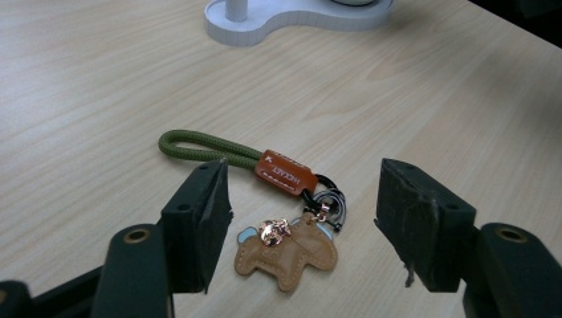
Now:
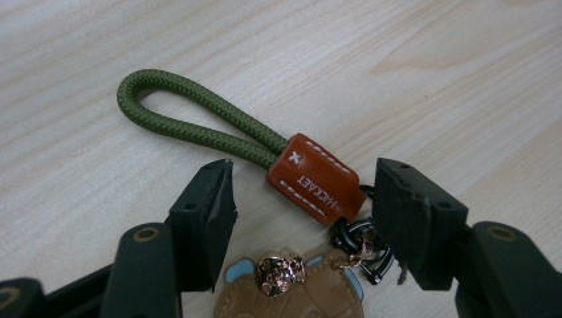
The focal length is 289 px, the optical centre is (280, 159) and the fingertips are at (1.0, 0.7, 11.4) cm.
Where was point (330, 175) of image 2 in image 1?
[292, 166]
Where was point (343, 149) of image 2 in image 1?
[298, 159]
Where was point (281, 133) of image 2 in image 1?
[258, 150]
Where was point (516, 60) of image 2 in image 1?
[385, 104]
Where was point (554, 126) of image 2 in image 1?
[420, 132]
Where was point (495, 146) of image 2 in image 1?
[390, 147]
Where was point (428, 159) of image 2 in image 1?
[351, 159]
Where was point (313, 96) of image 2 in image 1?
[273, 134]
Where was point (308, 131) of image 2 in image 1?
[274, 153]
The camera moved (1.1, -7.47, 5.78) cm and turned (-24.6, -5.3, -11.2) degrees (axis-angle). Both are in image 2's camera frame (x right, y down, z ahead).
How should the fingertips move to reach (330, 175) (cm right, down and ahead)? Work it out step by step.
Match in image 1: (292, 166)
Lens distortion: small
Corrected for the turn = (292, 166) rotated by (24.6, 5.3, 11.2) degrees = (333, 41)
Shift in y = 41 - 175 = -134 px
Pixels from centre = 41 - 159 = -118 px
Depth = (focal length · move down - pixels from centre · move ahead) / shift = (289 · (-7.47) - (-118) · 5.78) / (-134) = (-2158.83 - (-682.04)) / (-134) = -1476.79 / (-134) = 11.0 cm
Right of the camera = (x - centre x) · depth / focal length = (330 - 280) · 11.0 / 289 = 1.9 cm
Down from the camera = (y - centre y) · depth / focal length = (175 - 159) · 11.0 / 289 = 0.6 cm
Offset = (right, down, depth) - fingertips = (1.9, 0.6, 11.0) - (1.0, 0.7, 11.4) = (0.9, -0.1, -0.4) cm
Between the fingers? yes
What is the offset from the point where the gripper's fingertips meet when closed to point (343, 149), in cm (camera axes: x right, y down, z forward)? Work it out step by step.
Match in image 1: (298, 159)
Lens distortion: small
Corrected for the turn = (298, 159) rotated by (24.6, 5.3, 11.2) degrees = (341, 34)
Shift in y = 34 - 149 = -115 px
Pixels from centre = 34 - 159 = -125 px
Depth = (focal length · move down - pixels from centre · move ahead) / shift = (289 · (-7.47) - (-125) · 5.78) / (-115) = (-2158.83 - (-722.5)) / (-115) = -1436.33 / (-115) = 12.5 cm
Right of the camera = (x - centre x) · depth / focal length = (343 - 280) · 12.5 / 289 = 2.7 cm
Down from the camera = (y - centre y) · depth / focal length = (149 - 159) · 12.5 / 289 = -0.4 cm
Offset = (right, down, depth) - fingertips = (2.7, -0.4, 12.5) - (1.0, 0.7, 11.4) = (1.7, -1.1, 1.1) cm
Between the fingers? maybe
